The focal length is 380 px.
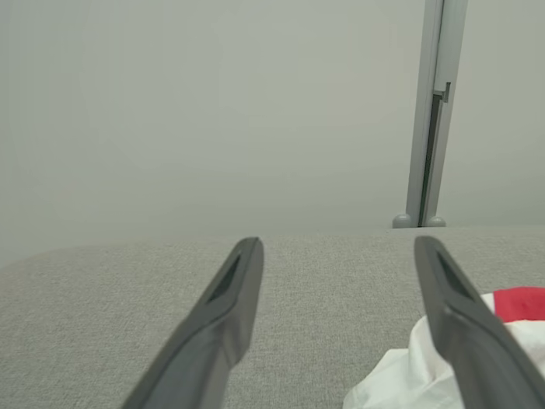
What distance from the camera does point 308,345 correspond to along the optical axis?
0.902 feet

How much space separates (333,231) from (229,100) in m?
0.325

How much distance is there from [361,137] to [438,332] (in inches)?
26.25

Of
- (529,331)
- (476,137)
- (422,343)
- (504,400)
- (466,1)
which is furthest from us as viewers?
(476,137)

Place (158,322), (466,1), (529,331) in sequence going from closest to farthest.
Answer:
(529,331) < (158,322) < (466,1)

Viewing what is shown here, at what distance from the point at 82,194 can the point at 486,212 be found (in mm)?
815

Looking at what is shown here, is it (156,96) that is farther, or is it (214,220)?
(214,220)

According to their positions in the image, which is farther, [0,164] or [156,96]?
[0,164]

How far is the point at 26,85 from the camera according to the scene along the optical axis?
74.6cm

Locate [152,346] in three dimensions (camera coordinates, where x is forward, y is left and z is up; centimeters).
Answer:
(29.8, 8.8, -10.6)

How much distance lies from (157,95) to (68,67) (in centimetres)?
15.0

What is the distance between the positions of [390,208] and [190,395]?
2.451ft

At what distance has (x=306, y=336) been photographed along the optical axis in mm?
284

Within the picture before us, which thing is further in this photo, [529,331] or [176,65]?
[176,65]

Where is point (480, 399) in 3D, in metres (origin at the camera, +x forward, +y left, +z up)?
(0.059, -0.036, -0.034)

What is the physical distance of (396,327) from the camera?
27.8 centimetres

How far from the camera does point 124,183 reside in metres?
0.807

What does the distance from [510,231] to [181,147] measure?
0.585 metres

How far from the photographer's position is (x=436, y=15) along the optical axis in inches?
24.03

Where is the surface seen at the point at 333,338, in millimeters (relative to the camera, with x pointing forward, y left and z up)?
(279, -45, -101)

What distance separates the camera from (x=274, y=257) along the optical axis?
1.346 feet

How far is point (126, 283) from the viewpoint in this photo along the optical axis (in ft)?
1.282

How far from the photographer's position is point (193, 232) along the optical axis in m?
0.835
